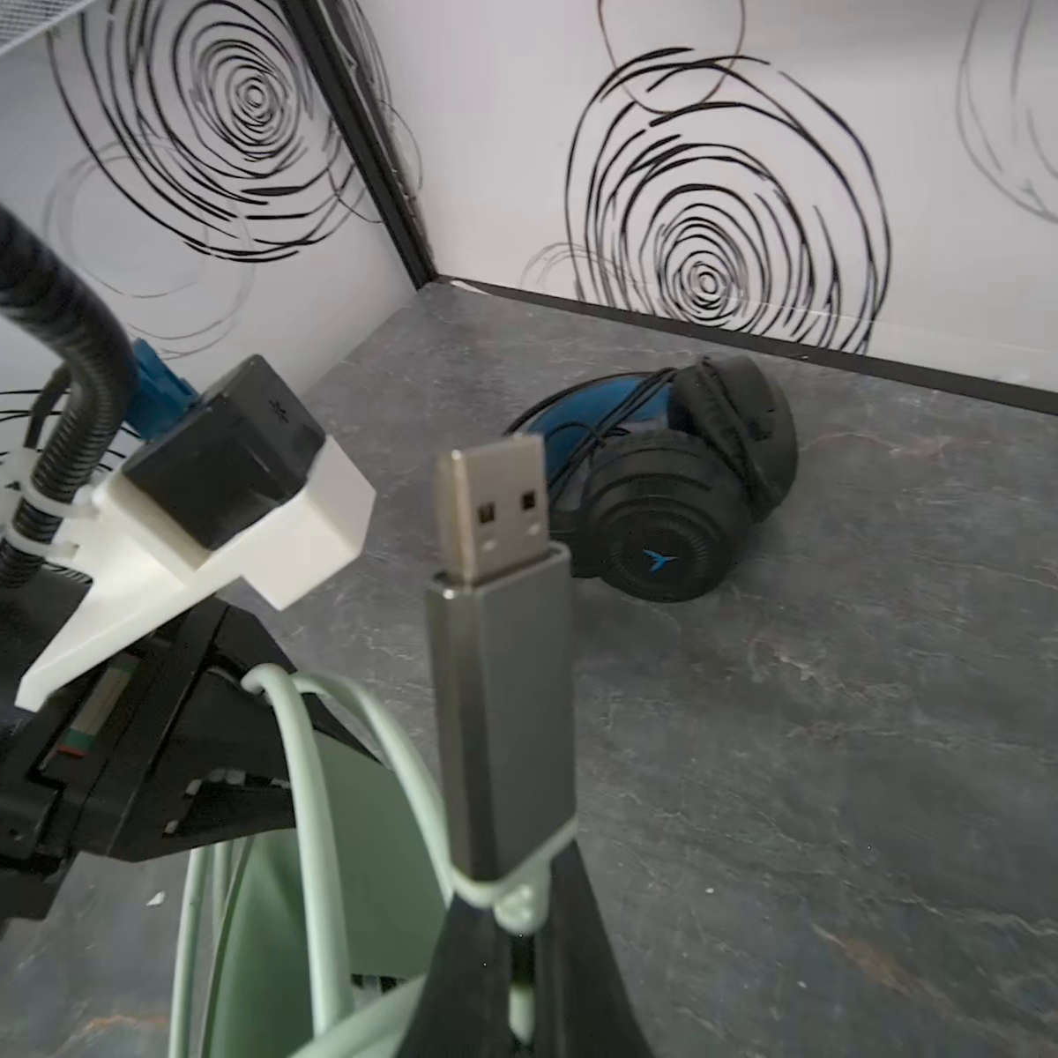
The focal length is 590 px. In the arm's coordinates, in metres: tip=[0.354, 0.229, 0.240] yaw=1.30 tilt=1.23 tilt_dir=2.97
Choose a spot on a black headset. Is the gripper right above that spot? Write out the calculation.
Black headset: pixel (674, 512)
Where the gripper would land: (510, 864)
Gap right in the image ≈ 0.049 m
Gap up in the image ≈ 0.194 m
Image right, in the arm's axes = (cos(yaw), sin(yaw)) = (cos(1.30), sin(1.30)) = (0.267, 0.964)
Image up, in the arm's axes = (-sin(yaw), cos(yaw)) = (-0.964, 0.267)
Move = gap right × image right + gap up × image up = 0.049 × (0.267, 0.964) + 0.194 × (-0.964, 0.267) = (-0.174, 0.099) m
New position = tip + move = (0.354, 0.229) + (-0.174, 0.099) = (0.180, 0.328) m
Distance to move = √((-0.174)² + 0.099²) = 0.200 m
Lined up (within 0.02 m)? 0.200 ≥ 0.02, so no
